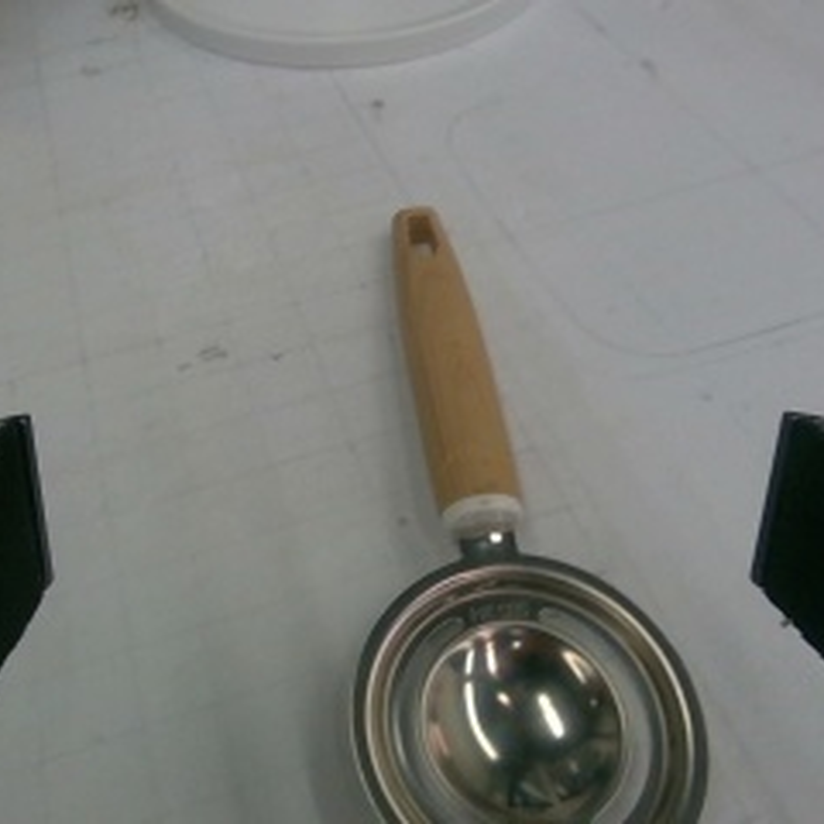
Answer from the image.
Work out which of the handle located at (454, 386) and the round shiny bowl located at (530, 719) is closer to the camera.
round shiny bowl
How wide does the hand have to open to take the handle located at (454, 386)? (in centimeters) Leave out the unit.
2.2
